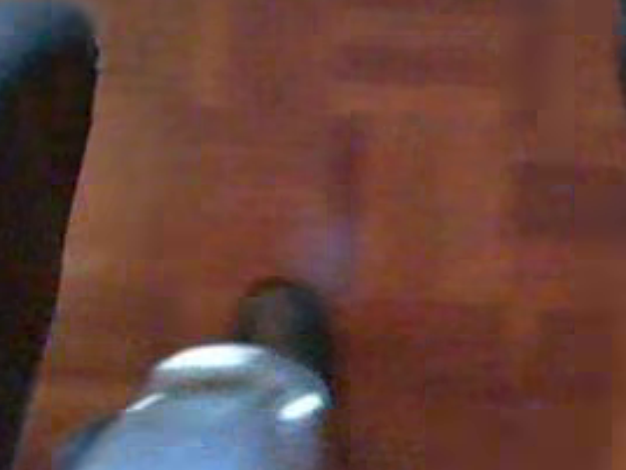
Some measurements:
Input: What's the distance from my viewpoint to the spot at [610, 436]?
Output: 0.668 m.
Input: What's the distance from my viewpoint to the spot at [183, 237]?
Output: 0.681 m.
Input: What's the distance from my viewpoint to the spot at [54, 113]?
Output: 0.084 m.
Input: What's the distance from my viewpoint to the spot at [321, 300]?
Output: 0.679 m.
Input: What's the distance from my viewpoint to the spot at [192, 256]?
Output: 0.682 m.
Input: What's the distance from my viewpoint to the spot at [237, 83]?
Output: 0.664 m.
